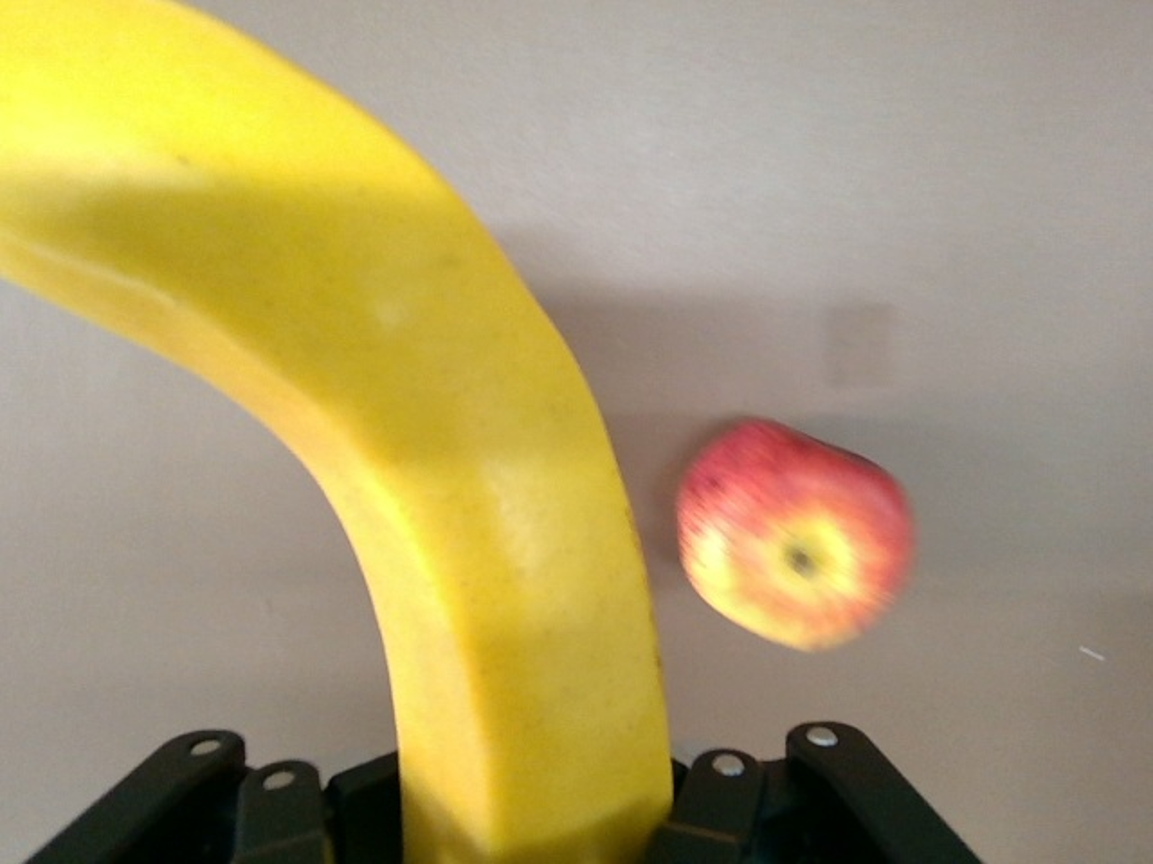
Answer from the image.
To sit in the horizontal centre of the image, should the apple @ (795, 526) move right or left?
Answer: left
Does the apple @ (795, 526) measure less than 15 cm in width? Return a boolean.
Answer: True
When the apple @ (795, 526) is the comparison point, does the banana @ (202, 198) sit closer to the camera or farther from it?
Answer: closer
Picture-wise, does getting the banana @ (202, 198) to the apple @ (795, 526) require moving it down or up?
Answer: down
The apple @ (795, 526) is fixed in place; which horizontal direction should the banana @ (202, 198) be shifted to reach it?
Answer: right
